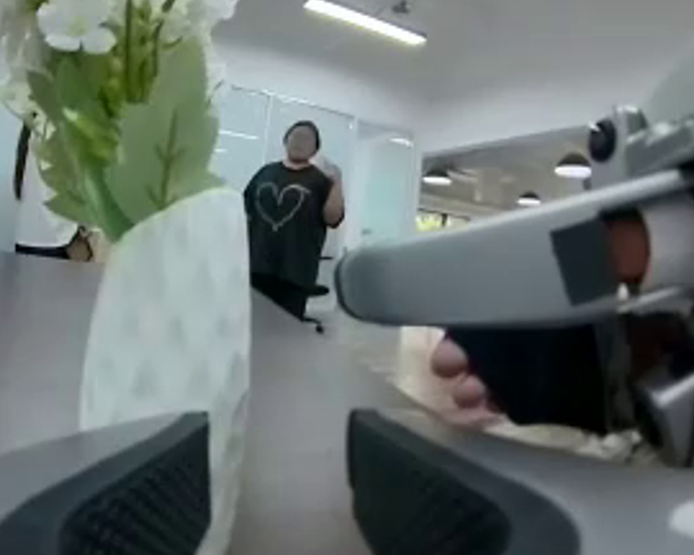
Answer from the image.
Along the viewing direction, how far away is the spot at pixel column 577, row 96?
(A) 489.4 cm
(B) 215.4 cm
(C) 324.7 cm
C

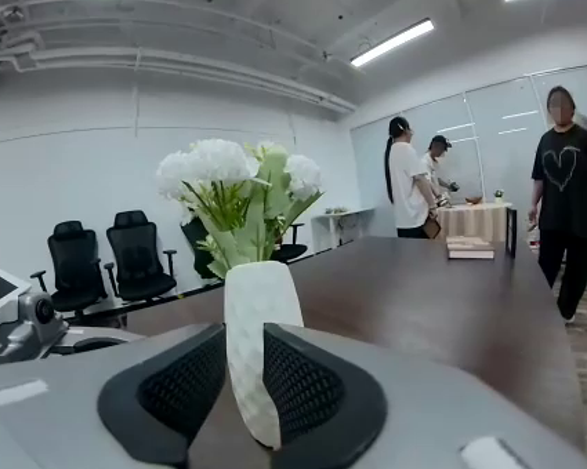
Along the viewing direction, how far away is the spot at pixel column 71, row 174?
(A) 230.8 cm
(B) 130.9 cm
B

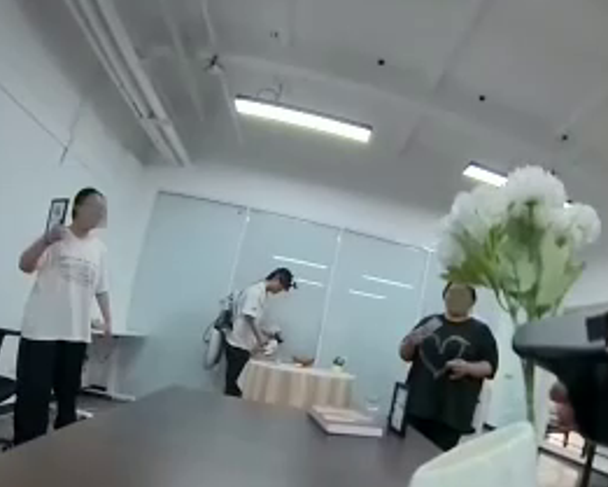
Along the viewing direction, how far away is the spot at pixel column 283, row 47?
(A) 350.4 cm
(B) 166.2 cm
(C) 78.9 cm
A

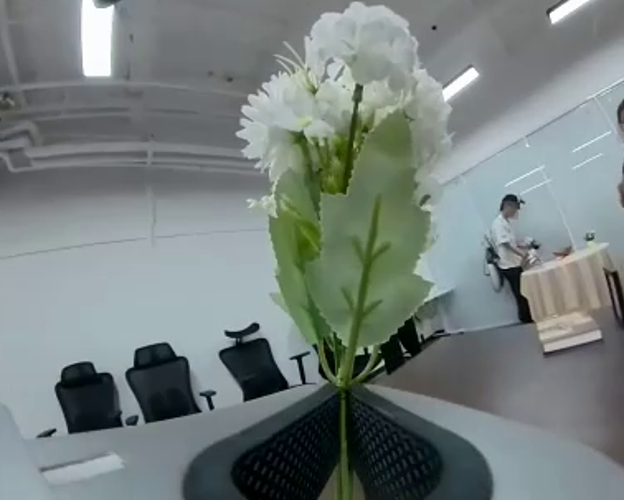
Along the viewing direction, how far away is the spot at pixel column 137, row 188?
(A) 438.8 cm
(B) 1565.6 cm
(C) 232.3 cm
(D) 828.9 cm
C

